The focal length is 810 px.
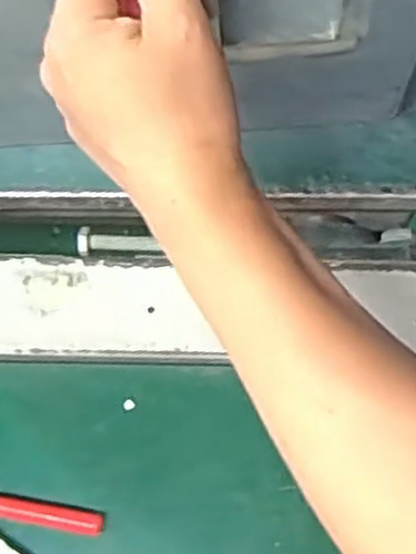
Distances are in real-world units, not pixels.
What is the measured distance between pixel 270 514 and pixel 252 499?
0.036 ft

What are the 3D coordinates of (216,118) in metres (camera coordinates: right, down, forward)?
(0.003, -0.049, 0.251)

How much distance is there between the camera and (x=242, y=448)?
0.383m

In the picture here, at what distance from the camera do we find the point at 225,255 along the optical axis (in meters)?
0.241

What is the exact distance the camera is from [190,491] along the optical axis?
1.241 feet

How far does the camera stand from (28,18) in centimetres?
33.3

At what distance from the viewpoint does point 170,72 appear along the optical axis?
245 millimetres

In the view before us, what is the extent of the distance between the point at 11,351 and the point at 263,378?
19.1cm

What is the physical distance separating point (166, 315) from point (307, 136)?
12.6 centimetres

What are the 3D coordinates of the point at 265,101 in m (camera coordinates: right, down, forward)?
(0.029, -0.088, 0.409)

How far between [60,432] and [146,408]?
4.2cm

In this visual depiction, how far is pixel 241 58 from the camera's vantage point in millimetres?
368

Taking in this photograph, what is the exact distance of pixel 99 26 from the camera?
0.248m

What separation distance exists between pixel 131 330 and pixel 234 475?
8.5 centimetres

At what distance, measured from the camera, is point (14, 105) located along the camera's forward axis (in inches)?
15.47

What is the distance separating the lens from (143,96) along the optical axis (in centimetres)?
24.5

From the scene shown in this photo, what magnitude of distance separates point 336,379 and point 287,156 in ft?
0.765

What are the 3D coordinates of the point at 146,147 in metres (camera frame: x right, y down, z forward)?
(-0.018, -0.038, 0.245)
